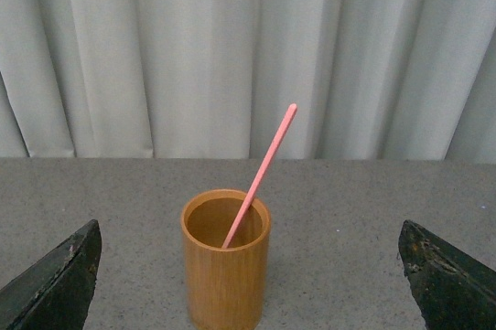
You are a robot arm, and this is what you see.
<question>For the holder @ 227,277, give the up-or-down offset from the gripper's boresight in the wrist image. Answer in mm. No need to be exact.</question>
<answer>down 179</answer>
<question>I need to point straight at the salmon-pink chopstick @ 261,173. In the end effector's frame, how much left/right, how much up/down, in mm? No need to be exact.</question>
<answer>right 36 and down 119</answer>
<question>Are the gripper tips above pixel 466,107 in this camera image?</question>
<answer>no</answer>
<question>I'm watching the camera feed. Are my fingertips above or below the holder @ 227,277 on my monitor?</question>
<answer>above</answer>
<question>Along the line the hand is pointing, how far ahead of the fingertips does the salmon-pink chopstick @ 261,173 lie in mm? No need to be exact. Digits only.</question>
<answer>203</answer>
